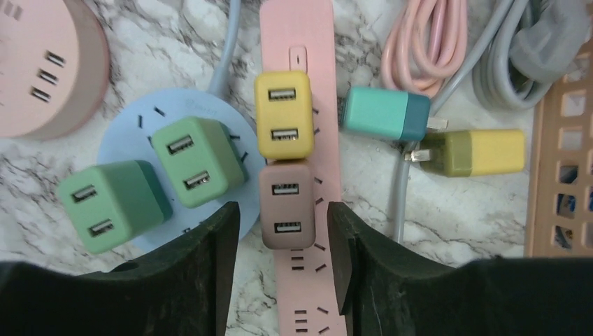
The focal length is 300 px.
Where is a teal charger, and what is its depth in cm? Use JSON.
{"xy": [386, 115], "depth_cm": 16.8}
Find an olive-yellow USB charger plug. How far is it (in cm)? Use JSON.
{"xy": [480, 152], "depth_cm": 16.8}
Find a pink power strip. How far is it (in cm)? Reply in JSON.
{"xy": [295, 20], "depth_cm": 17.8}
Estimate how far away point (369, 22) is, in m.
0.20
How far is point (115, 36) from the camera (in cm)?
20.9
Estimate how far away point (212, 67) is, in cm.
20.8
